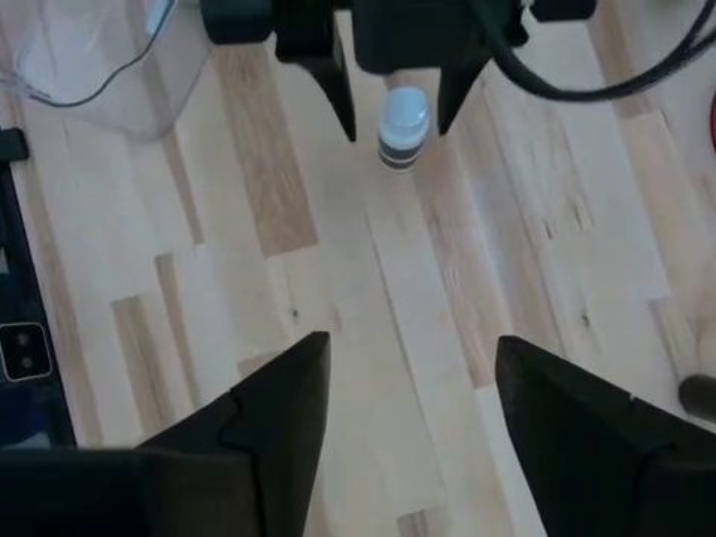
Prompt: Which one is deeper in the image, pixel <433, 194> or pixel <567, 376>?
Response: Pixel <433, 194>

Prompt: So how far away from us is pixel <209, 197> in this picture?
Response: 40.3 centimeters

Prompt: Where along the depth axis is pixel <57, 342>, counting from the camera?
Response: 40.0 centimeters

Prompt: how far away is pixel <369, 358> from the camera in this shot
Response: 38.9 centimeters

